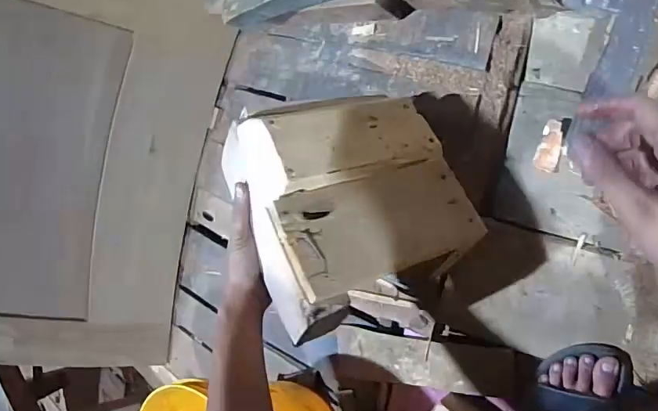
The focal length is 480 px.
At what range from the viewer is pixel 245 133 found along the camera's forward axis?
51.9 cm

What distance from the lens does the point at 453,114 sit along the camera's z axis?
630 millimetres

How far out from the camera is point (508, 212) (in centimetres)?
58.0

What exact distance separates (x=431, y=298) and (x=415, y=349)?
0.08 m

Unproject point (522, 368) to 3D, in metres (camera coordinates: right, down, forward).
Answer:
(0.236, 0.214, 0.556)

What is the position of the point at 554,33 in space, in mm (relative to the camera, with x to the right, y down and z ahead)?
(280, -224, 541)

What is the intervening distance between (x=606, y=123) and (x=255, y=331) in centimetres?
42.0

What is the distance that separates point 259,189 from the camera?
1.658 feet

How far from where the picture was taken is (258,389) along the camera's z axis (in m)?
0.48

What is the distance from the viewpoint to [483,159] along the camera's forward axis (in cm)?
60.4

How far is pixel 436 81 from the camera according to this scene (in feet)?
2.09

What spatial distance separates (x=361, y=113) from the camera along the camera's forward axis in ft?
1.80

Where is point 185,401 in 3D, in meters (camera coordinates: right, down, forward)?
(-0.252, 0.314, 0.724)

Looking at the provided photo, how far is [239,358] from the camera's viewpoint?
19.52 inches
